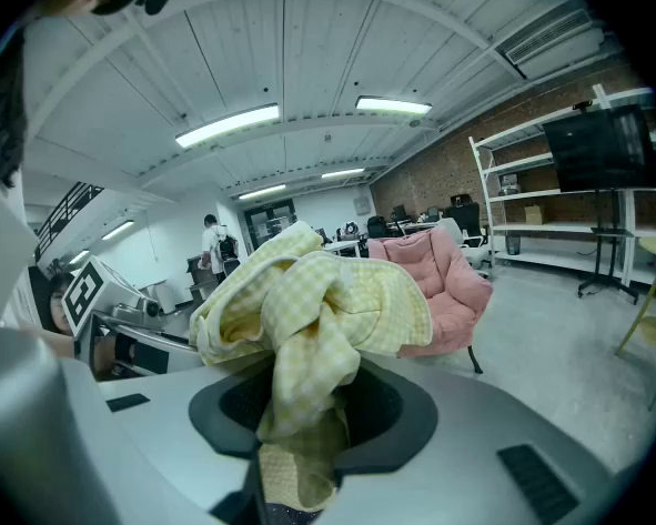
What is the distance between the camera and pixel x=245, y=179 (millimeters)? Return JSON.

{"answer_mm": 3737}

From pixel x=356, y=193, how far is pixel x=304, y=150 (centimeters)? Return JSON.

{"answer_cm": 283.3}

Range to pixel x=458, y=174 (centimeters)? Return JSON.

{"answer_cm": 283.0}

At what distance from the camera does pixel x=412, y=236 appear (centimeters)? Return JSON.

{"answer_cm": 127.1}

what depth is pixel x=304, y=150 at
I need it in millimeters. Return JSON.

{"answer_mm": 3276}

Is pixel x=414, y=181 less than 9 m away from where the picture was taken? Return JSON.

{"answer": true}

